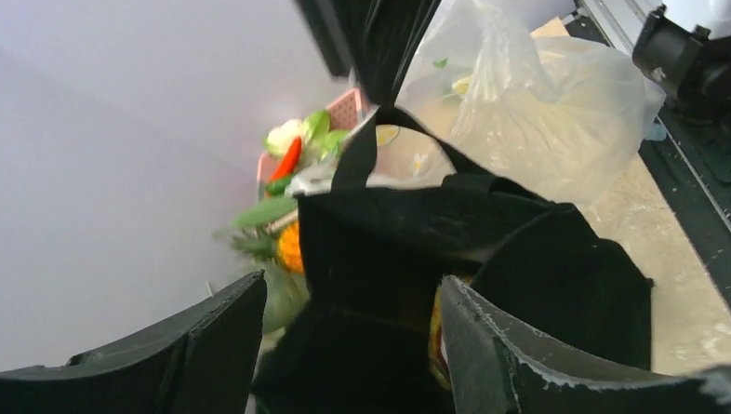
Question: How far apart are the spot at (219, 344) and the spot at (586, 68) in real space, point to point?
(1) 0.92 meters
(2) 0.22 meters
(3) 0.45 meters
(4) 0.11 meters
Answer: (3)

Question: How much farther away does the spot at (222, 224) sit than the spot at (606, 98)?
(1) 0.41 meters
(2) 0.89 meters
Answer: (1)

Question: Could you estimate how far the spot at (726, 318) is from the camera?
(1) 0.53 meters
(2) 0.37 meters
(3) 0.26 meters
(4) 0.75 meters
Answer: (2)

